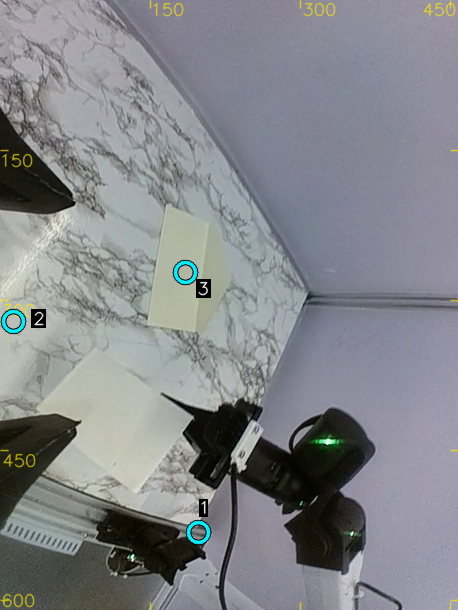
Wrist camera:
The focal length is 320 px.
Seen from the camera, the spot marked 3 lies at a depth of 59.4 centimetres.
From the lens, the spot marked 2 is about 37.5 centimetres away.
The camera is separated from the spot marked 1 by 63.3 centimetres.
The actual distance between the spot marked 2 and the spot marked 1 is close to 61.1 centimetres.
